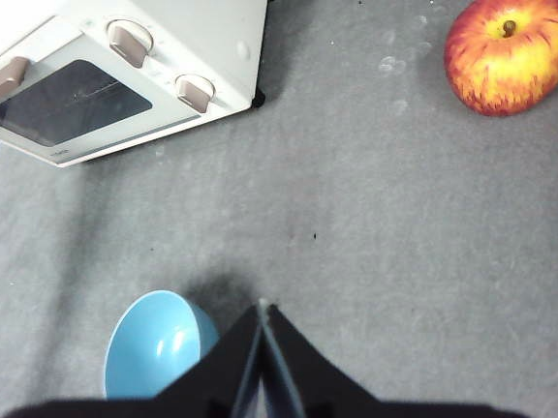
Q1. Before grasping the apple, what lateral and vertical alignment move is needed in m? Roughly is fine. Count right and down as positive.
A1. [+0.15, -0.08]

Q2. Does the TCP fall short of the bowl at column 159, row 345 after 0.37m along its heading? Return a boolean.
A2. False

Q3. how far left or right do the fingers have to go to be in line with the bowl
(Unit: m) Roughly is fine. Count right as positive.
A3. -0.10

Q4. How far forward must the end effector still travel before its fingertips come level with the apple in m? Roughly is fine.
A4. 0.18

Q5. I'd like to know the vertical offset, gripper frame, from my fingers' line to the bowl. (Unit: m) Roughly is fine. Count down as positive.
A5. +0.19

